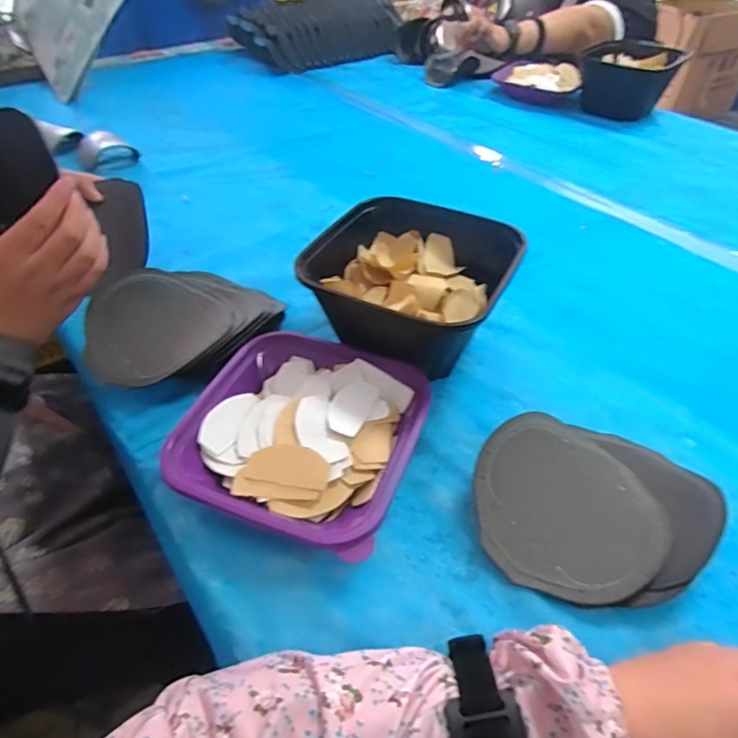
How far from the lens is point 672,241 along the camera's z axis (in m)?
0.684

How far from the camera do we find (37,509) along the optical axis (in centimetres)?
57.8

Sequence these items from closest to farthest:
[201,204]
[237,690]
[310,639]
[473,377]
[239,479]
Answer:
[237,690], [310,639], [239,479], [473,377], [201,204]

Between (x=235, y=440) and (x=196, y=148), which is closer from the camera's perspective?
(x=235, y=440)

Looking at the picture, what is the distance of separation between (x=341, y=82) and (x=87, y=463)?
100.9 cm

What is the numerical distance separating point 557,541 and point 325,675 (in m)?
0.191

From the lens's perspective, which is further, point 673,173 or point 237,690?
point 673,173

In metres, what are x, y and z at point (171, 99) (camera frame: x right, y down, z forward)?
(-0.441, -0.603, 1.124)

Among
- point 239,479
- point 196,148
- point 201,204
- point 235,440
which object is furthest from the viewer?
point 196,148

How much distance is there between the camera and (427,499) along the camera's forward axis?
398 mm

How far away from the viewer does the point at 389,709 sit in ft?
0.817

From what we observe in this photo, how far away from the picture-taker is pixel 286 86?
3.919ft

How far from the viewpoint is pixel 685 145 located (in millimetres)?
916

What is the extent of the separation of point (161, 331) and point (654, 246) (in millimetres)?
620

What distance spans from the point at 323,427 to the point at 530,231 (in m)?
0.434

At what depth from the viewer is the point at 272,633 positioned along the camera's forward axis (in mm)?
332

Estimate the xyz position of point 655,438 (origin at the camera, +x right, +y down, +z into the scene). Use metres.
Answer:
(0.253, 0.062, 0.444)

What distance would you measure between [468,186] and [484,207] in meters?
0.080

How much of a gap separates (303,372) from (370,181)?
17.70 inches

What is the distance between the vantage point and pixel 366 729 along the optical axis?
0.242 meters

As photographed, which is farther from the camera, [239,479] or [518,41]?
[518,41]

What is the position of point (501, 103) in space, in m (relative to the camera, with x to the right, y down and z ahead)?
(0.287, -0.573, 1.082)

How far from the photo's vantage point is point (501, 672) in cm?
26.0
